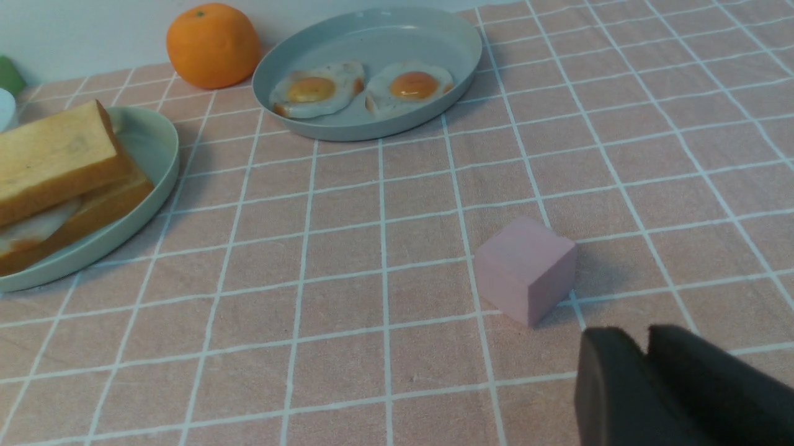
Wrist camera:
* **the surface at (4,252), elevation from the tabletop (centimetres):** 2
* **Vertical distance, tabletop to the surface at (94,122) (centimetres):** 4
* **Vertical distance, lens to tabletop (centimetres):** 23
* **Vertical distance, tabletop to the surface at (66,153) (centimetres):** 4
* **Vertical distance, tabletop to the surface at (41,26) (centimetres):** 6
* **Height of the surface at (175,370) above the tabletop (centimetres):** 0
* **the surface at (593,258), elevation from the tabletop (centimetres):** 0
